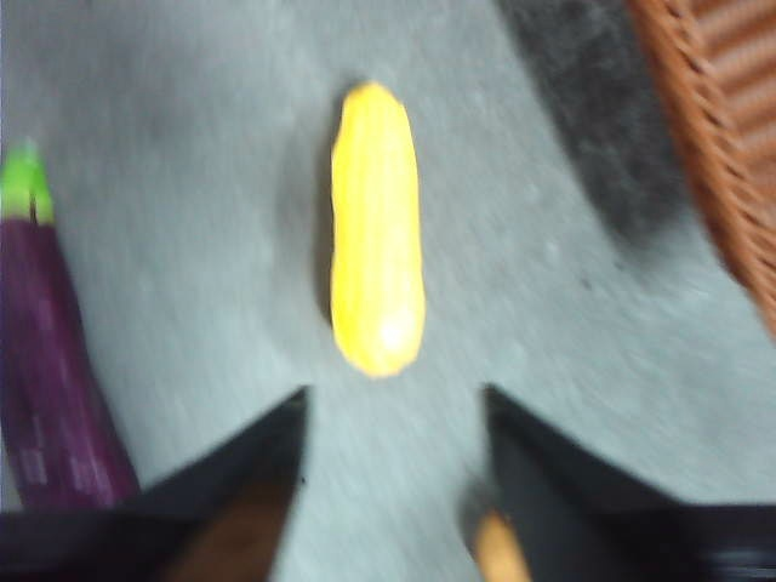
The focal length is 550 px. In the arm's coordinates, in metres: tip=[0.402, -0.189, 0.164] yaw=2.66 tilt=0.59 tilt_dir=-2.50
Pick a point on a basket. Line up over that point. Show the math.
Basket: pixel (722, 135)
Going straight down, the gripper lands at: (316, 394)
Offset right in the image ≈ 0.173 m
Offset up in the image ≈ 0.118 m
Image right, in the arm's axes = (cos(yaw), sin(yaw)) = (cos(2.66), sin(2.66)) = (-0.886, 0.463)
Image up, in the arm's axes = (-sin(yaw), cos(yaw)) = (-0.463, -0.886)
Move = offset right * image right + offset up * image up = 0.173 * (-0.886, 0.463) + 0.118 * (-0.463, -0.886) = (-0.208, -0.024) m
Target = tip + move = (0.402, -0.189) + (-0.208, -0.024) = (0.194, -0.213) m
Length of the move = sqrt((-0.208)^2 + (-0.024)^2) = 0.209 m
Lined up before the move (within 0.02 m)? 0.209 >= 0.02, so no
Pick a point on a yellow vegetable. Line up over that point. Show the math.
Yellow vegetable: pixel (377, 232)
Going straight down, the gripper lands at: (316, 394)
Offset right in the image ≈ 0.019 m
Offset up in the image ≈ 0.071 m
Image right, in the arm's axes = (cos(yaw), sin(yaw)) = (cos(2.66), sin(2.66)) = (-0.886, 0.463)
Image up, in the arm's axes = (-sin(yaw), cos(yaw)) = (-0.463, -0.886)
Move = offset right * image right + offset up * image up = 0.019 * (-0.886, 0.463) + 0.071 * (-0.463, -0.886) = (-0.050, -0.054) m
Target = tip + move = (0.402, -0.189) + (-0.050, -0.054) = (0.352, -0.243) m
Length of the move = sqrt((-0.050)^2 + (-0.054)^2) = 0.074 m
Lined up before the move (within 0.02 m)? 0.074 >= 0.02, so no
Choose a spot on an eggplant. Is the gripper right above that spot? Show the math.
Eggplant: pixel (55, 377)
Going straight down, the gripper lands at: (316, 394)
Offset right in the image ≈ -0.106 m
Offset up in the image ≈ 0.008 m
Image right, in the arm's axes = (cos(yaw), sin(yaw)) = (cos(2.66), sin(2.66)) = (-0.886, 0.463)
Image up, in the arm's axes = (-sin(yaw), cos(yaw)) = (-0.463, -0.886)
Move = offset right * image right + offset up * image up = -0.106 * (-0.886, 0.463) + 0.008 * (-0.463, -0.886) = (0.090, -0.056) m
Target = tip + move = (0.402, -0.189) + (0.090, -0.056) = (0.492, -0.245) m
Length of the move = sqrt(0.090^2 + (-0.056)^2) = 0.106 m
Lined up (within 0.02 m)? 0.106 >= 0.02, so no
